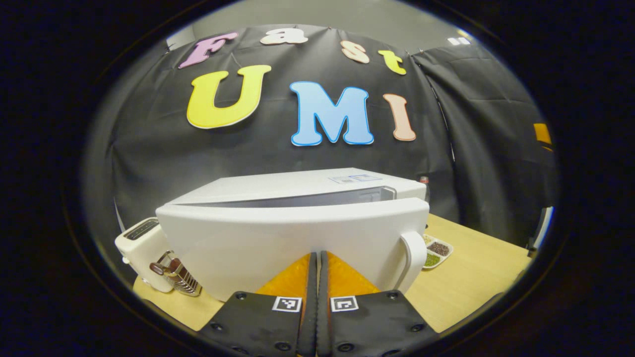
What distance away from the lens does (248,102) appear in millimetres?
478

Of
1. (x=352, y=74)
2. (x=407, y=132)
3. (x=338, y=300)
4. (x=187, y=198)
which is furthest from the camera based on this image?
(x=407, y=132)

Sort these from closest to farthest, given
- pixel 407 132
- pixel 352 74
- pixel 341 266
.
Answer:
pixel 341 266, pixel 352 74, pixel 407 132

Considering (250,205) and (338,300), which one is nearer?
(338,300)

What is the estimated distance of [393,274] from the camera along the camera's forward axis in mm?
150

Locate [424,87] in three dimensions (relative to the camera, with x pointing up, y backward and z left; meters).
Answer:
(0.794, -0.770, -0.791)

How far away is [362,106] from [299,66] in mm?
365

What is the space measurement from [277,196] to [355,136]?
21.22 inches

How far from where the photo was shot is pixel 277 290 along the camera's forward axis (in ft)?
0.249

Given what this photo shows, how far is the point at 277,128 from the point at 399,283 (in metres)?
0.586

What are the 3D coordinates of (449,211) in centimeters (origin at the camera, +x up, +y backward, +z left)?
(-24.9, -85.3, -96.3)

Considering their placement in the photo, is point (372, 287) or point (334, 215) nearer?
point (372, 287)

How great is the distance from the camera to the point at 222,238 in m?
0.123

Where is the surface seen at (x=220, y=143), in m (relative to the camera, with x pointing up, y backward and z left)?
(0.152, -0.465, 0.345)

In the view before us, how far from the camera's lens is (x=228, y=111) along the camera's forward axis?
0.456 meters

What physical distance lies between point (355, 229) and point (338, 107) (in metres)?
0.611

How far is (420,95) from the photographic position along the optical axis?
760 mm

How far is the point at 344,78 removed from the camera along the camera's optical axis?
1.968 ft

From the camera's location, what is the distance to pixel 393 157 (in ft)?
2.334

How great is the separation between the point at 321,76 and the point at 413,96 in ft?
2.075

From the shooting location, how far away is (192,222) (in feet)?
0.386

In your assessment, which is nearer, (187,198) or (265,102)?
(187,198)
